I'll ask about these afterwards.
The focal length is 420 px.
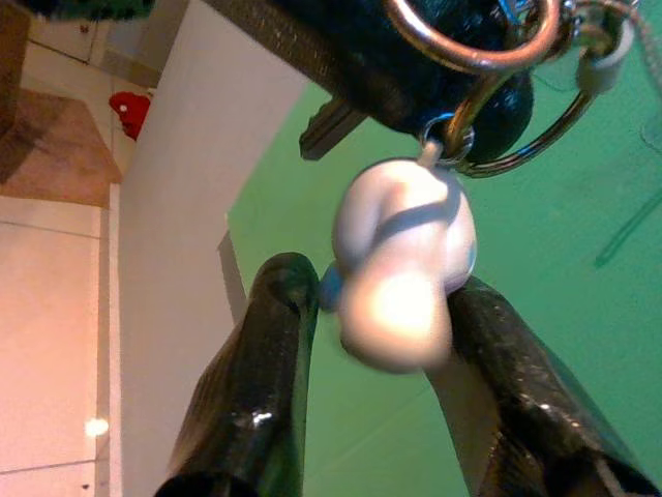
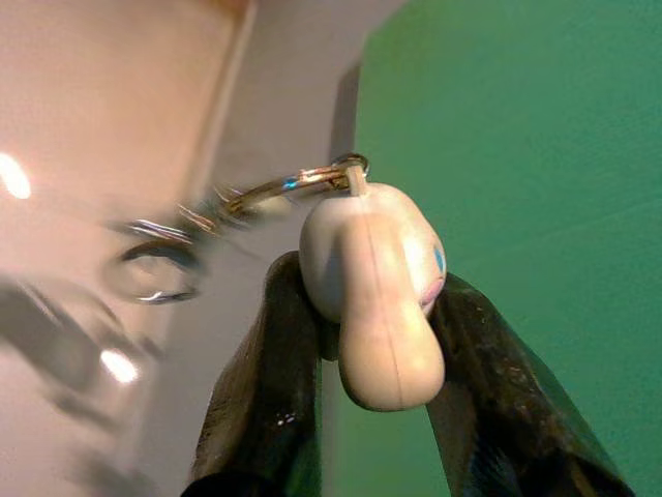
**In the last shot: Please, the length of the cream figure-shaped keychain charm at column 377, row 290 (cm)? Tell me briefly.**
That's around 4 cm.

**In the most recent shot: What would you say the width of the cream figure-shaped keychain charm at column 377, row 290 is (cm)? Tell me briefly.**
I'd estimate 2 cm.

